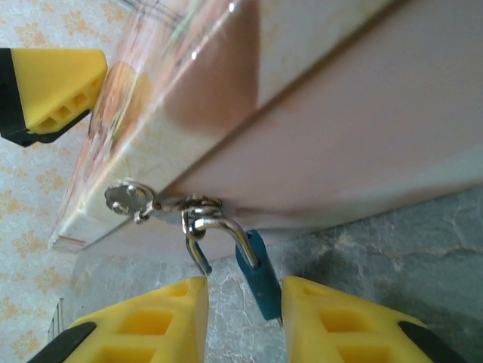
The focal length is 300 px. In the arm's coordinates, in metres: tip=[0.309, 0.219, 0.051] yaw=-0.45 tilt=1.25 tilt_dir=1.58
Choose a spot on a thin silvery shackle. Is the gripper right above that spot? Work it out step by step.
Thin silvery shackle: at (245, 245)
Spot straight below the gripper: (274, 294)
Error right in the image: about 0.005 m (measured in the arm's xy plane; from this camera angle, the point appears left of the landing spot)
Error up in the image: about 0.012 m
Image right, in the arm's axes = (cos(yaw), sin(yaw)) = (cos(-0.45), sin(-0.45)) = (0.900, -0.435)
Image up, in the arm's axes = (-sin(yaw), cos(yaw)) = (0.435, 0.900)
Move = error right * image right + error up * image up = 0.005 * (0.900, -0.435) + 0.012 * (0.435, 0.900) = (0.010, 0.009) m
Goal = tip + move = (0.309, 0.219) + (0.010, 0.009) = (0.319, 0.228) m
Distance to move = sqrt(0.010^2 + 0.009^2) = 0.013 m
Lined up (within 0.02 m)? 0.013 < 0.02, so yes
